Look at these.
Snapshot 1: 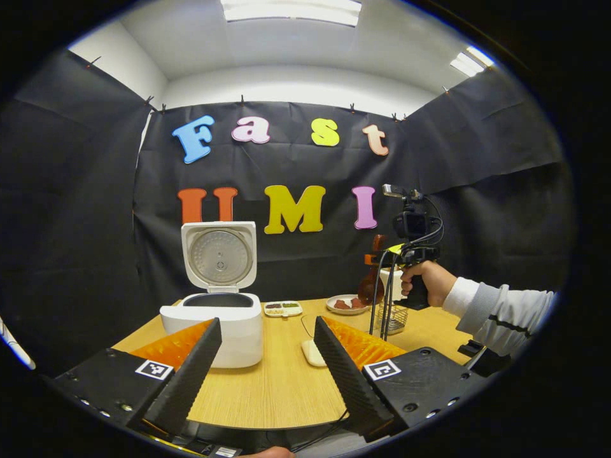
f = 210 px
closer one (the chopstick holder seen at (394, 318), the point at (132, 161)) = The chopstick holder seen at (394, 318)
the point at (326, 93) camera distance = 46.8 inches
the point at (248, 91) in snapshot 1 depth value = 42.5 inches
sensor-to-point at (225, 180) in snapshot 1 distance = 37.4 inches
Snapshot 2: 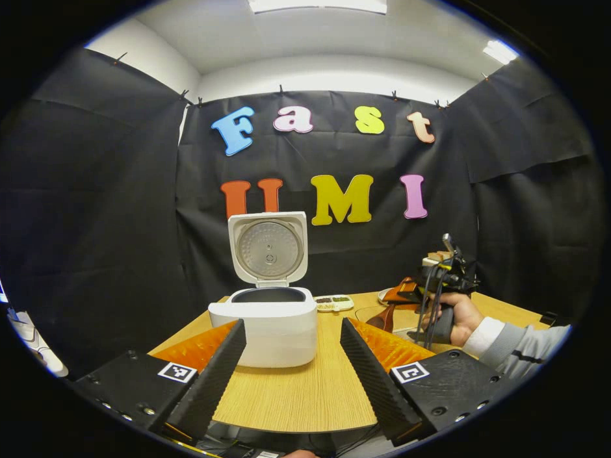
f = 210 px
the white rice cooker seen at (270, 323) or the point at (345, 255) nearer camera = The white rice cooker seen at (270, 323)
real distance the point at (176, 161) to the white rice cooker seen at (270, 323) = 43.2 inches
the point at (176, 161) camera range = 37.1 inches
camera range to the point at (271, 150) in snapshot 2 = 38.8 inches
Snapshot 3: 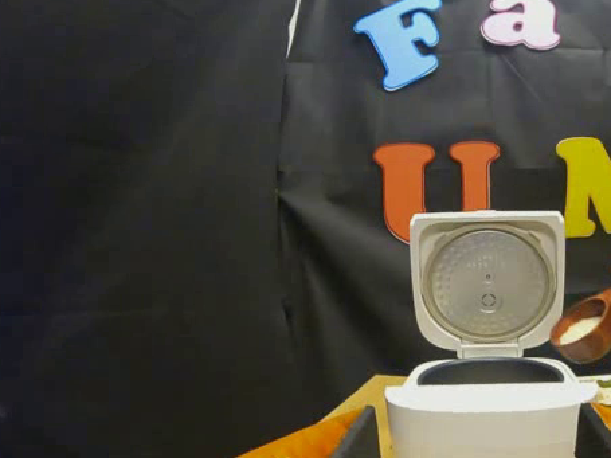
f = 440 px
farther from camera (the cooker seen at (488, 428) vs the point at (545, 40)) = The point at (545, 40)
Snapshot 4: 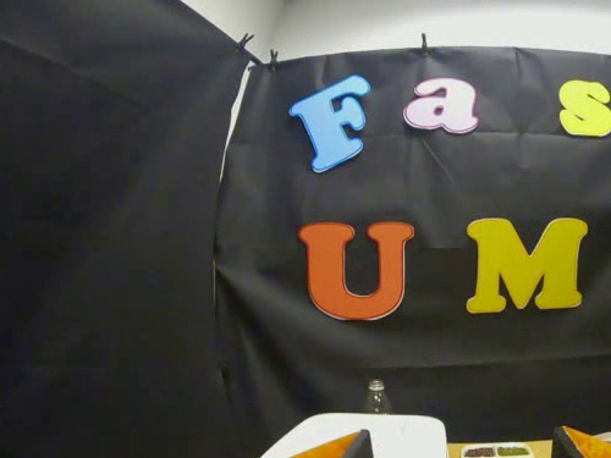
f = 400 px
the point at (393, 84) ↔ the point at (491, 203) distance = 20.3 inches
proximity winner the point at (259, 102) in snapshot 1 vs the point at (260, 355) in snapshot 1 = The point at (260, 355) in snapshot 1
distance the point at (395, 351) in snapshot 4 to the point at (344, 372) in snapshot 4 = 6.0 inches
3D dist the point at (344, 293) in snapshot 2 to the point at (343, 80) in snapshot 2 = 60.2 inches
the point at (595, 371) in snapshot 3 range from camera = 32.9 inches
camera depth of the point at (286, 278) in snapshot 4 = 42.6 inches
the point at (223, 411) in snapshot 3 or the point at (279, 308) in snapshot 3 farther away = The point at (279, 308) in snapshot 3
